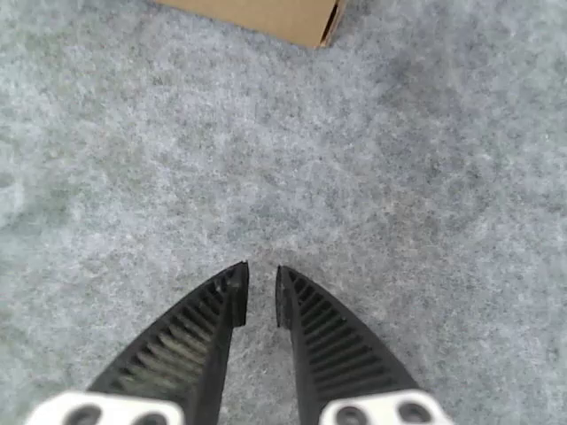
> Depth of the surface at (45, 344) from the viewer?
130 millimeters.
> For this image, determine the depth of the surface at (113, 312).
133 millimeters.
> Say the depth of the box wall near (265, 13).
133 millimeters.
> Please report the distance between the lens and the surface at (92, 373).
131 millimeters.
> What distance is the surface at (252, 91) from the camera at?
144 millimeters.
